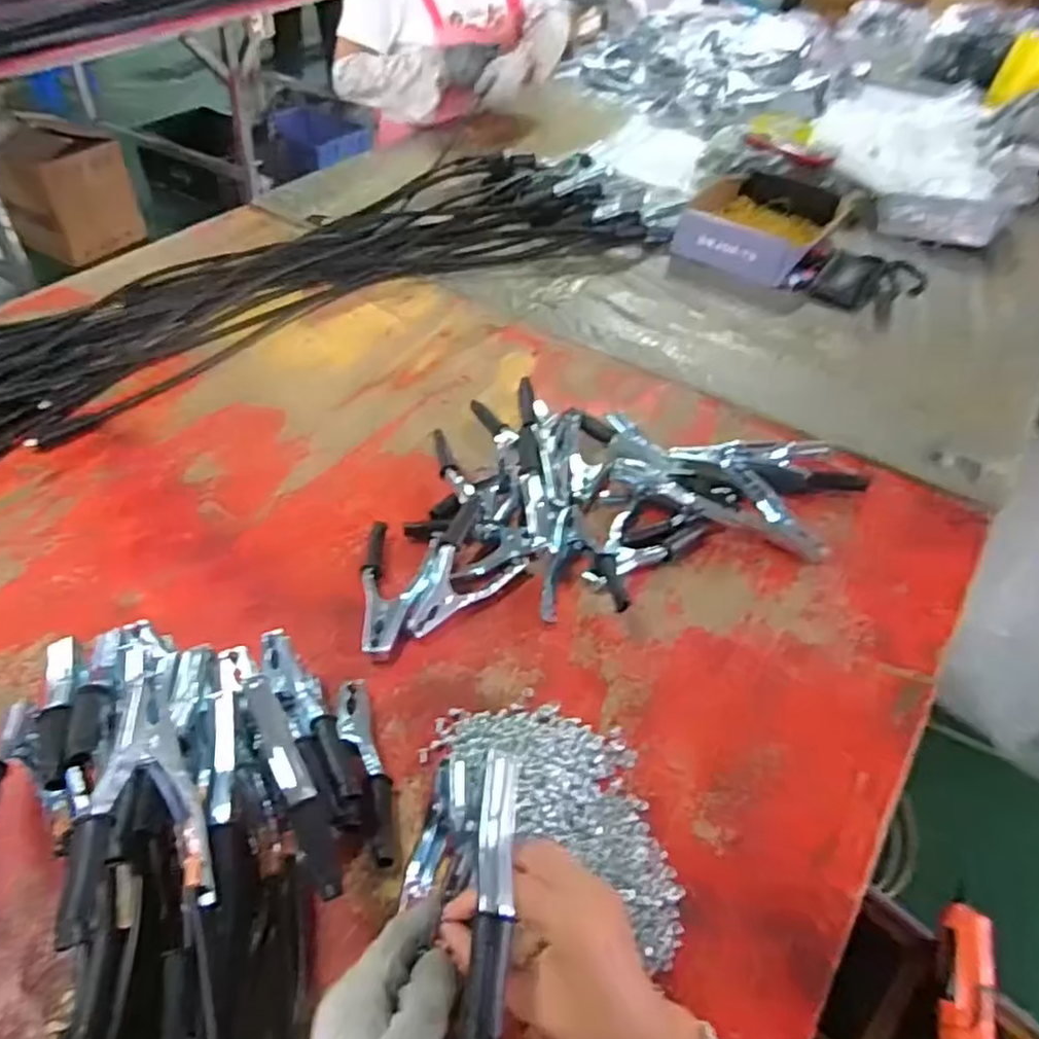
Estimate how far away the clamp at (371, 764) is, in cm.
53.8
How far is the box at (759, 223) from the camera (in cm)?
115.2
